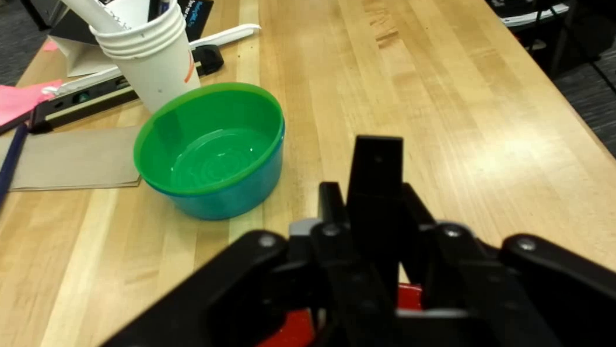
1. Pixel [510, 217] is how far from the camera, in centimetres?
30.1
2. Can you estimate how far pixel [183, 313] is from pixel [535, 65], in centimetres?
41.1
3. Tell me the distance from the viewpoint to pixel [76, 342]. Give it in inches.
11.7
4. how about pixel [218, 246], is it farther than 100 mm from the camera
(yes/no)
yes
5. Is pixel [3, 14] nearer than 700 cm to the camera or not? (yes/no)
yes
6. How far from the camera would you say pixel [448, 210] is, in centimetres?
31.3
